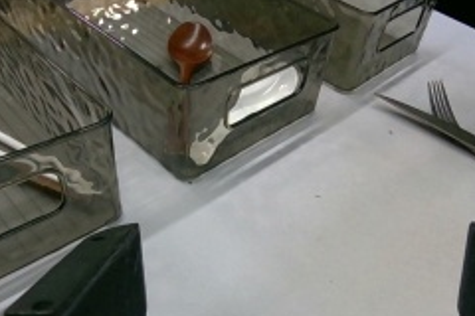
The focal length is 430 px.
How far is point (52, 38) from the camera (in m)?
0.33
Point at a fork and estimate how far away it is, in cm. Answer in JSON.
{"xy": [440, 101], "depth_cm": 40.3}
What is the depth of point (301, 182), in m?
0.32
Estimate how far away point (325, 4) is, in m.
0.36
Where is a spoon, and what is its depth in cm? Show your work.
Pixel: (189, 44)
Opposite edges: (169, 53), (210, 53)
Span in pixels = 210 − 169 = 41 px
Physical span ≈ 3.7 cm
Distance = focal length × physical span / span in pixels = 430 × 3.7 / 41 = 38.8 cm
